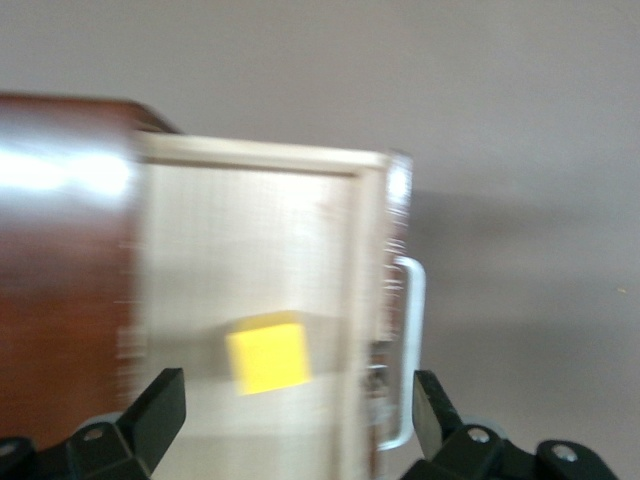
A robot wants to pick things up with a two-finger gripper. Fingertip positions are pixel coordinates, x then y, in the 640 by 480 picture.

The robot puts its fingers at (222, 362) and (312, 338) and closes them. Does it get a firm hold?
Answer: Yes

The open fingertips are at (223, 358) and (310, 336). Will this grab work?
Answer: Yes

